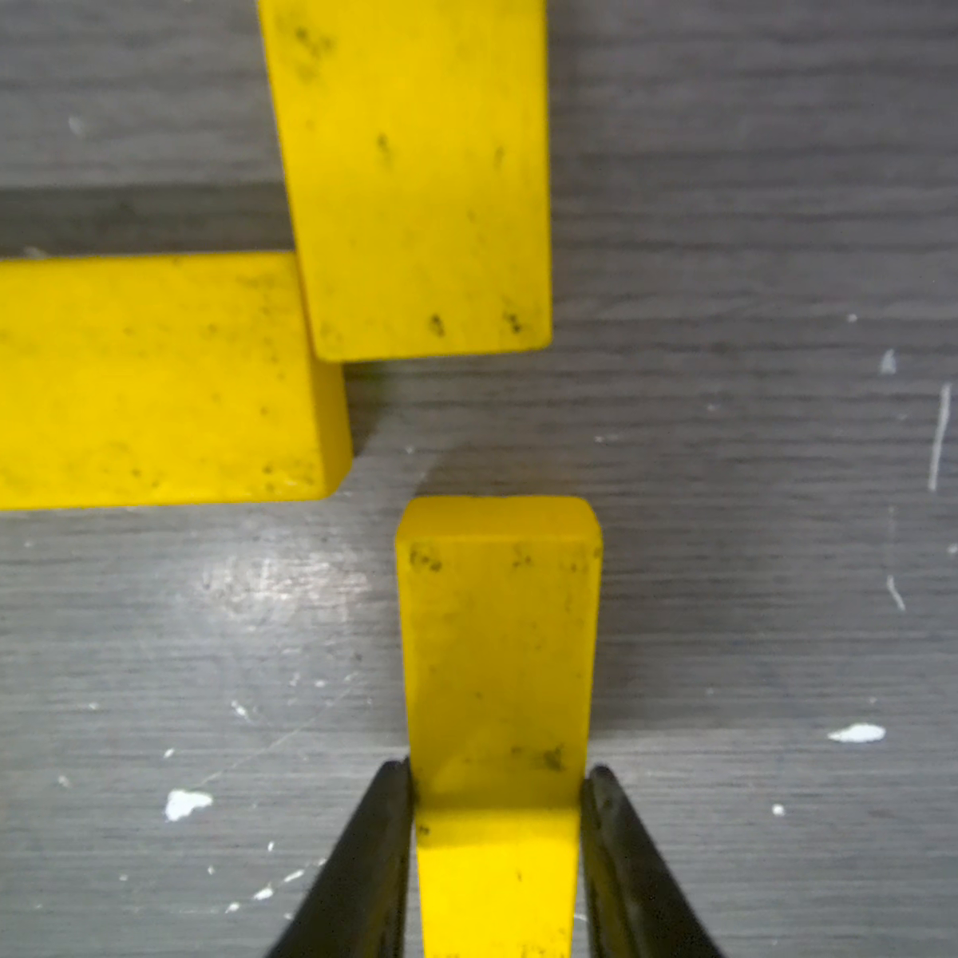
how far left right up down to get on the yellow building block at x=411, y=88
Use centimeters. Left: 1.2 centimetres; up: 9.7 centimetres.
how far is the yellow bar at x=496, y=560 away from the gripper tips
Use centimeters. 4.6 centimetres.
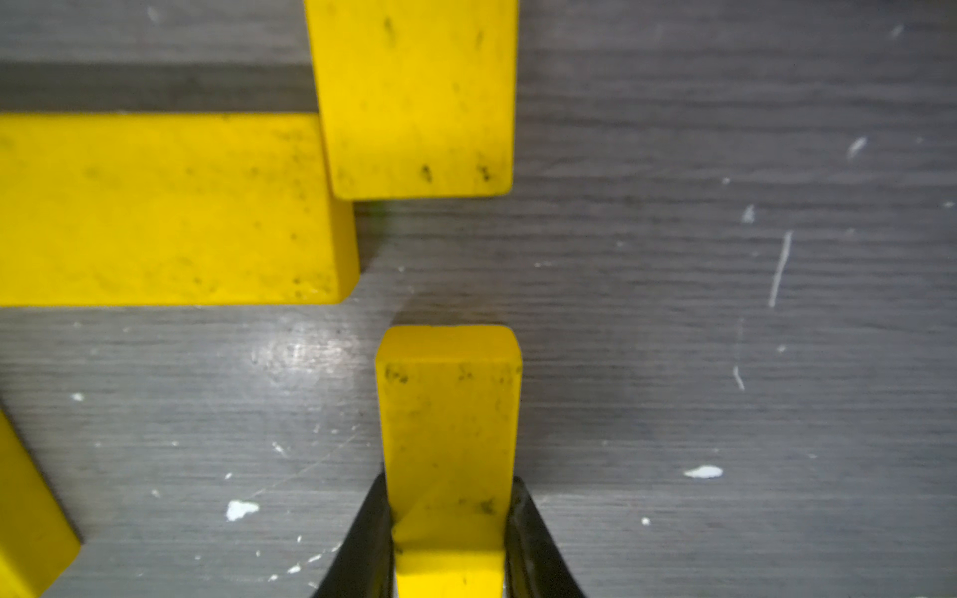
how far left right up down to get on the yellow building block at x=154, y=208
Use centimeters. Left: 5.1 centimetres; up: 7.6 centimetres.
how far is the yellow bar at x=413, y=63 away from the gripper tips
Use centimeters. 9.5 centimetres.
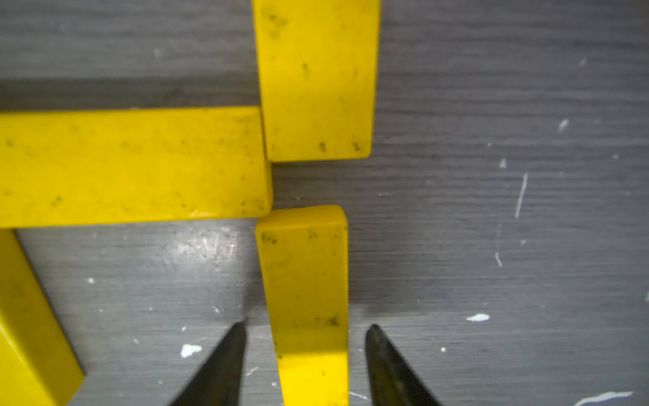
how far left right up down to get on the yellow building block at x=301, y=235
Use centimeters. Left: 0.5 centimetres; up: 4.9 centimetres.
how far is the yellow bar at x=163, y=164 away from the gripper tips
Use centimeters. 8.1 centimetres.
